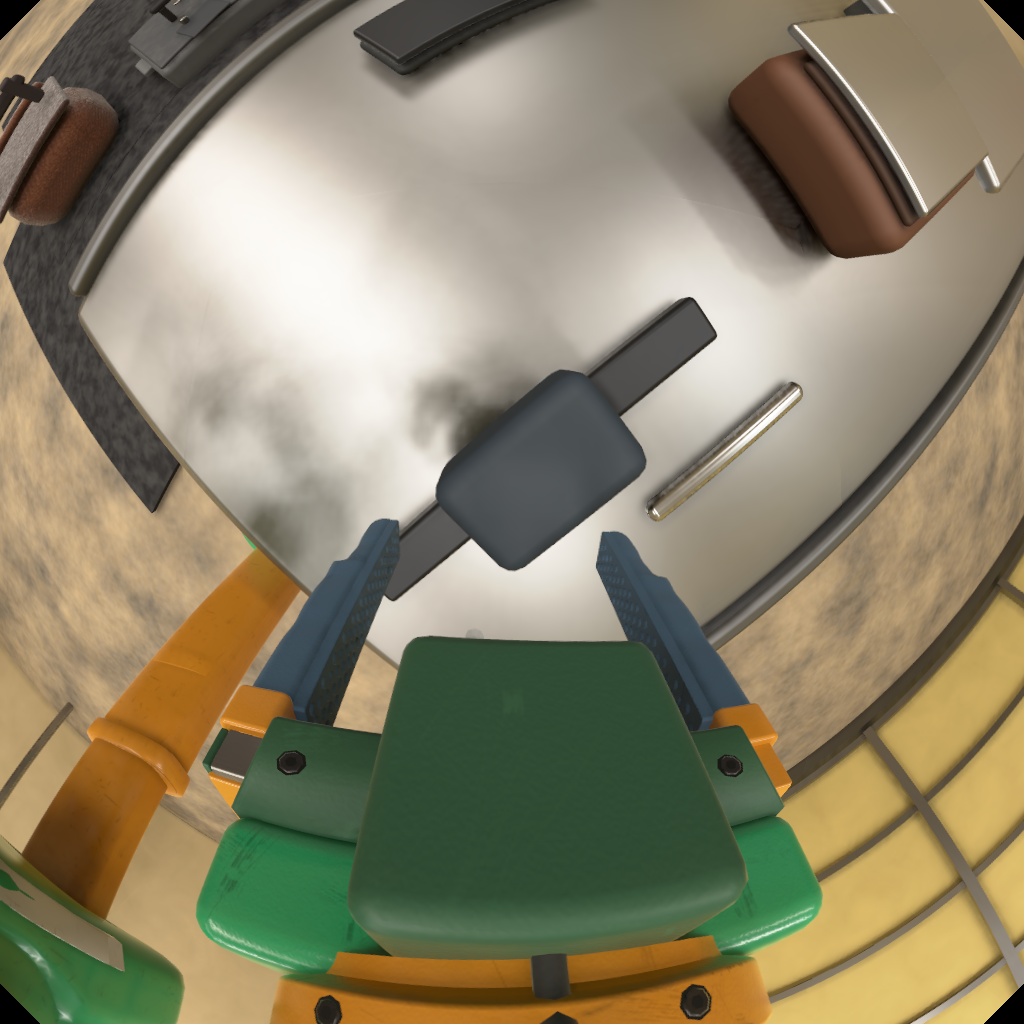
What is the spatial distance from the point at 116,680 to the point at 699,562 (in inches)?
98.84

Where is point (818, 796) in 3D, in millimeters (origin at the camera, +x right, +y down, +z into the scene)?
(1773, 1645, 1565)

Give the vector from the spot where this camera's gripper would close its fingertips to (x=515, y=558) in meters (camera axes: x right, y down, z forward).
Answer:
(0.006, 0.009, 0.027)

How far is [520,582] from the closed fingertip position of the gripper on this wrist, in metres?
0.114

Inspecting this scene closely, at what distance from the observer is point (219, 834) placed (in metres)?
1.926

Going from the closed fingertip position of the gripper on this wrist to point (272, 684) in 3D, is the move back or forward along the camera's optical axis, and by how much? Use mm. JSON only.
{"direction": "back", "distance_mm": 95}

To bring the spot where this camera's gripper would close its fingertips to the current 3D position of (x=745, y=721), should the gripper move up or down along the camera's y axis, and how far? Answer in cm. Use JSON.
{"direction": "down", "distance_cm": 3.1}

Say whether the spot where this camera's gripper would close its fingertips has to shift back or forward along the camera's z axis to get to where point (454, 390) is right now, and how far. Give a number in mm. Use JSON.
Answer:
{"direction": "forward", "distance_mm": 61}

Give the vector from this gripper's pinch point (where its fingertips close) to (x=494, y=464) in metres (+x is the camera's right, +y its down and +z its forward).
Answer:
(-0.003, -0.033, 0.010)

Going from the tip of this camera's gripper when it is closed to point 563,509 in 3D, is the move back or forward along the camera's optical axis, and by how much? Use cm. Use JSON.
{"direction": "forward", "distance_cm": 1.9}

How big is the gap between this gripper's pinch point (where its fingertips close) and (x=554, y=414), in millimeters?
59

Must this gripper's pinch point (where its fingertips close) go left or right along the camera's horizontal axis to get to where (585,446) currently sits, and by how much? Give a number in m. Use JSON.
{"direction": "right", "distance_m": 0.036}

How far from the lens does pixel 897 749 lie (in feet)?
4.508

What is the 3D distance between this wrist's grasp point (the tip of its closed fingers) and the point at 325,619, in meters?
0.084

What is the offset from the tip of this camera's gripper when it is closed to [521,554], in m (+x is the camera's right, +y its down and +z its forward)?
(0.009, 0.007, 0.027)

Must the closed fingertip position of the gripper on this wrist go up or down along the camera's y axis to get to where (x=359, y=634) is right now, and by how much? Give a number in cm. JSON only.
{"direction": "down", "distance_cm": 2.2}

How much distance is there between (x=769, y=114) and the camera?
0.131m

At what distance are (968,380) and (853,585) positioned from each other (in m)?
1.478

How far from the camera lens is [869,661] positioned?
1.483 m

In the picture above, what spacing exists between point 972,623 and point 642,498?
3044 millimetres
